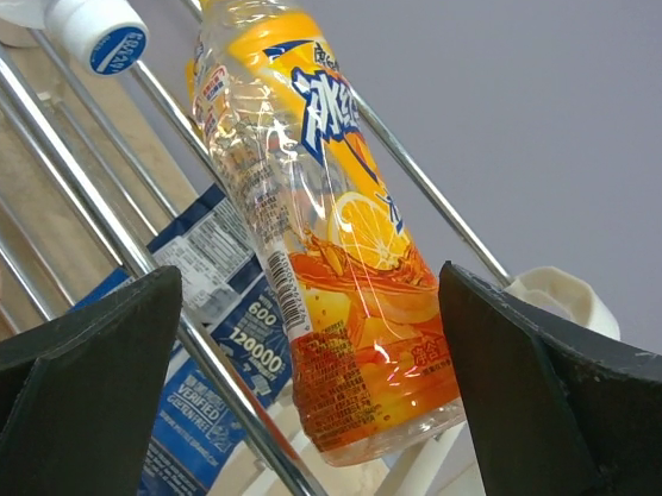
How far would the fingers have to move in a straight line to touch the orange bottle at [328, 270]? 0.7 centimetres
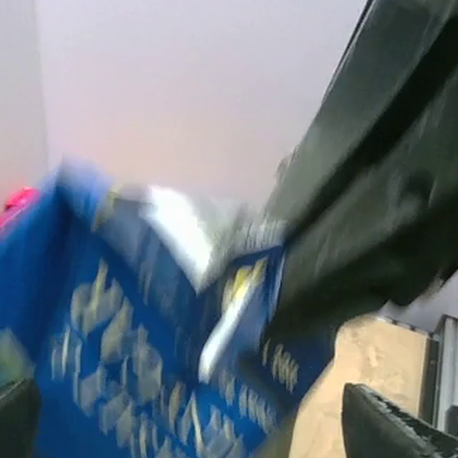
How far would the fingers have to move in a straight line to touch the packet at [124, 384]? 1.8 centimetres
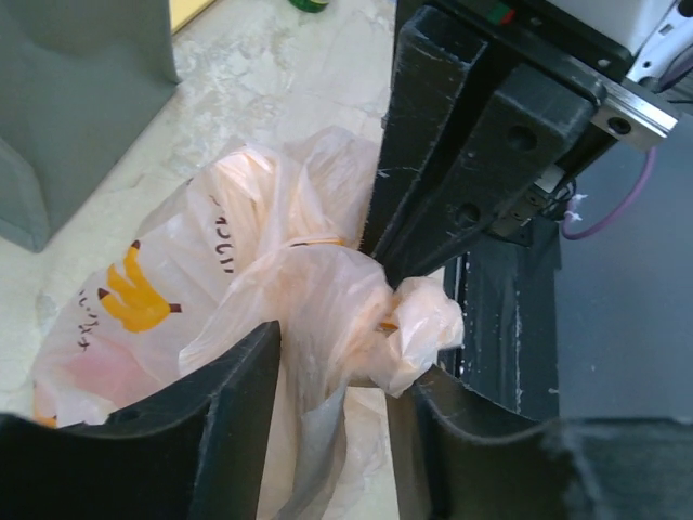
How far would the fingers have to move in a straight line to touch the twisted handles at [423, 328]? 5.1 centimetres
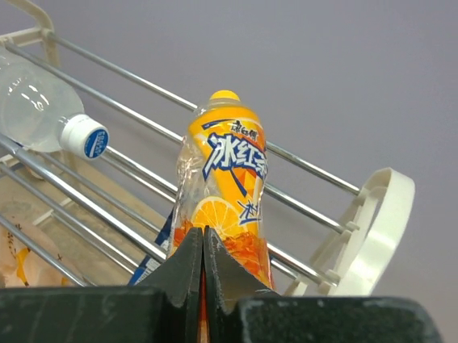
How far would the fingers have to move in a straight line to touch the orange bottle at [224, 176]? 4.8 centimetres
